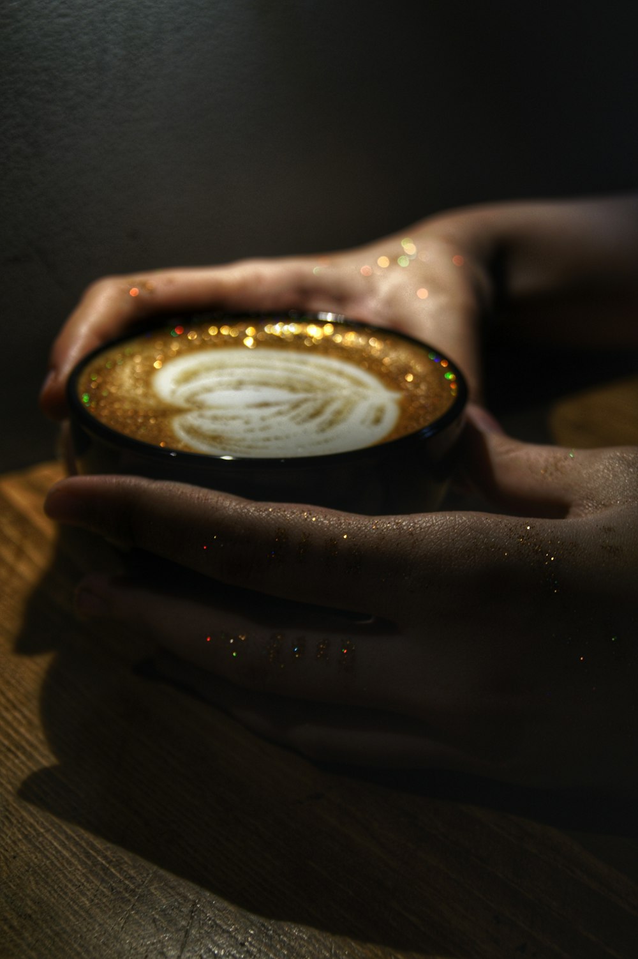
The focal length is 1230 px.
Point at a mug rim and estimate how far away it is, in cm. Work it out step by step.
Position in the image: (259, 462)
Endpoints: (66, 396), (466, 402)
Apparent size = sqrt((466 - 66)**2 + (402 - 396)**2) = 400 px
True size ~ 10.0 cm
Depth = focal length * true size / apparent size = 1230 * 10.0 / 400 = 30.8 cm
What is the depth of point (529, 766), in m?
0.294
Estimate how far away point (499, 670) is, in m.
0.291
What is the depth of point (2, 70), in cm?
33.9
